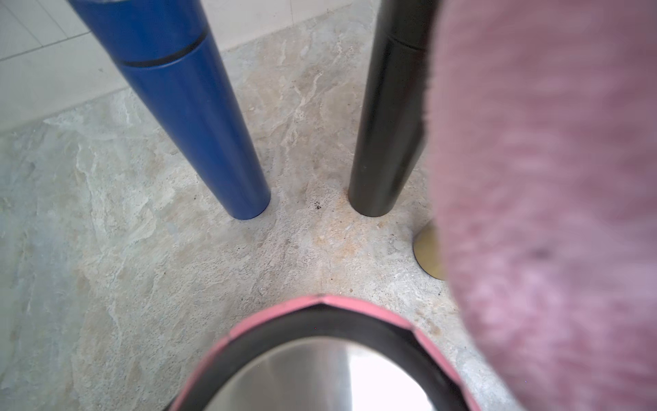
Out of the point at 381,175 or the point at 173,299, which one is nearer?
the point at 381,175

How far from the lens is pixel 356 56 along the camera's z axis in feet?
1.429

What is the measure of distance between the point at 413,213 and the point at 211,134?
24.4cm

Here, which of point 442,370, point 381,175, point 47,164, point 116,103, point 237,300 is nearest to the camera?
point 442,370

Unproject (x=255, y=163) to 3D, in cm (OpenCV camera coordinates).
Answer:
(-6.8, -5.1, 24.4)

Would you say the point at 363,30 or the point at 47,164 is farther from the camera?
the point at 363,30

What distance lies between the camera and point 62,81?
392mm

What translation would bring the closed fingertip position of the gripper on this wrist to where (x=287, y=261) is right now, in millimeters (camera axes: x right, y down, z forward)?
(-38, 1, 179)

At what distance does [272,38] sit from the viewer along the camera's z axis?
18.30 inches

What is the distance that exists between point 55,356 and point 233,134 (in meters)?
0.289

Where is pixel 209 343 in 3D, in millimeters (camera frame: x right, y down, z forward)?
(-114, 125, 240)

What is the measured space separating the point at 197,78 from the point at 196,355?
0.239 meters

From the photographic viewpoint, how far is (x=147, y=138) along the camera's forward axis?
0.359 m

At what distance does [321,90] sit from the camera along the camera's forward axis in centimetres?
39.6

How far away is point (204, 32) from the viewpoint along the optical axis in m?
0.141

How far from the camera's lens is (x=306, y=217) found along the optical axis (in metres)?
0.297

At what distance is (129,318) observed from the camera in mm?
252

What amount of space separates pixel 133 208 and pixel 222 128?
220 mm

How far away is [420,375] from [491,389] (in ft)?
0.714

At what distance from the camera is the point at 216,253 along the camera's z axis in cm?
28.0

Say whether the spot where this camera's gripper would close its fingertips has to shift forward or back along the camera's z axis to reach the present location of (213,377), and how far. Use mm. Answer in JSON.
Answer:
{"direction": "back", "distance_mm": 22}

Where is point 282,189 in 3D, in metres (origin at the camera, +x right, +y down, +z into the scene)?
(-0.051, -0.032, 0.316)

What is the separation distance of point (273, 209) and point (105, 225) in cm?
21.7

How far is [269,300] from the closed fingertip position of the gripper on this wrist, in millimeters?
174

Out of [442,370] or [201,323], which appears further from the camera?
[201,323]

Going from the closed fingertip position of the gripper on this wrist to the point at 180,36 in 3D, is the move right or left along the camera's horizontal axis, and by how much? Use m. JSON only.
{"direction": "left", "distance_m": 0.077}

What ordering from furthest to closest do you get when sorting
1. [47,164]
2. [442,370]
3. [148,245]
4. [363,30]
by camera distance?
[363,30] → [47,164] → [148,245] → [442,370]
